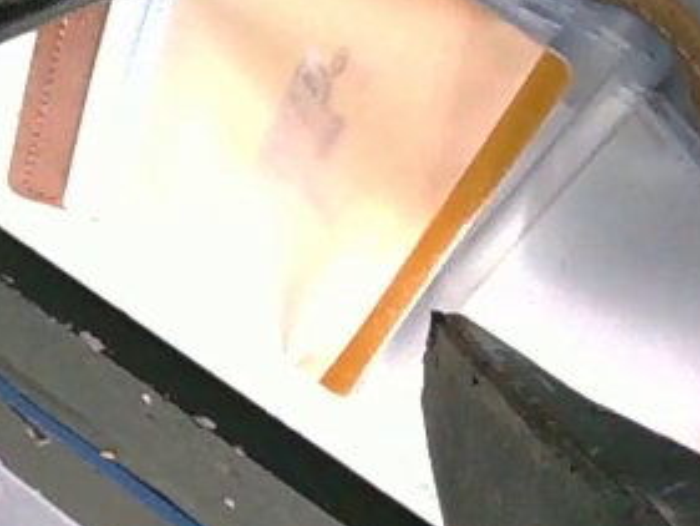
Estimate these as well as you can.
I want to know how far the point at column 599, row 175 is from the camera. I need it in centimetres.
roughly 14.8 centimetres
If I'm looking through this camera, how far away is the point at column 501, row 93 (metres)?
roughly 0.141 metres
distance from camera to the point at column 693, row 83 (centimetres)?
roughly 13.5 centimetres
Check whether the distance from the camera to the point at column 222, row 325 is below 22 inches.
yes
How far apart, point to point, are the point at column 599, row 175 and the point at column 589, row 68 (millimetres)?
roughly 19 millimetres
